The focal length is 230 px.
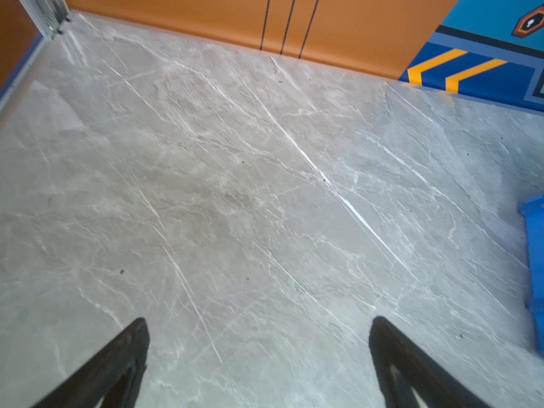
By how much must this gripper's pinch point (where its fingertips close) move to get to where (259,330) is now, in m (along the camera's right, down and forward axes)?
(-0.008, 0.067, 0.132)

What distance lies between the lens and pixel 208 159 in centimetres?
28.5

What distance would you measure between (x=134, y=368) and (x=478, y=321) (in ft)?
1.183

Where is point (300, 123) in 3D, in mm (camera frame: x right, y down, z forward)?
(42, -112, 340)

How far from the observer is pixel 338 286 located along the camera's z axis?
0.260m

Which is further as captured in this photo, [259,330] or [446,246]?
[446,246]

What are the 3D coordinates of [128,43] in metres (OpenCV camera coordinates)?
(-0.216, -0.226, 0.331)

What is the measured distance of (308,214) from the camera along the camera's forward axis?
0.939 feet

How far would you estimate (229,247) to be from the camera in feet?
0.823

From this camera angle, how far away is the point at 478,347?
0.268 metres

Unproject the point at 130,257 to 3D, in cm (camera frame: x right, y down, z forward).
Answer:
(-14.4, 5.0, 22.6)

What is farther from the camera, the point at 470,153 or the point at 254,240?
the point at 470,153

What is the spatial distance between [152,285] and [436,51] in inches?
21.97

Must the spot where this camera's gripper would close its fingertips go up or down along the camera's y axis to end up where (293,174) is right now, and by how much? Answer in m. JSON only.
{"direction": "up", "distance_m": 0.086}

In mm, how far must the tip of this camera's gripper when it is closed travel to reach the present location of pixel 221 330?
148

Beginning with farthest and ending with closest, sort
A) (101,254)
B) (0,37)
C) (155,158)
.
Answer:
(0,37)
(155,158)
(101,254)

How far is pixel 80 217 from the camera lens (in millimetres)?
230

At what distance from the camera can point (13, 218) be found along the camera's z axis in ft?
0.712

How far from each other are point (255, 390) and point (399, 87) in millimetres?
481

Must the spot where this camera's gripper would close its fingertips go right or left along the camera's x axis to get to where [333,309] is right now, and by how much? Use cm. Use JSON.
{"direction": "right", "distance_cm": 7.0}

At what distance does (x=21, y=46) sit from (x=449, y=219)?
0.671 metres

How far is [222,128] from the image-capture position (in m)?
0.308

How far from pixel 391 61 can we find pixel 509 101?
294mm

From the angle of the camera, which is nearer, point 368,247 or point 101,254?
point 101,254

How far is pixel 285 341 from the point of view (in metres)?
0.228

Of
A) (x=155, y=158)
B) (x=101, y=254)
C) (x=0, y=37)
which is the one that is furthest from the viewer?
(x=0, y=37)

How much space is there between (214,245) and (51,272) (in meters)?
0.152
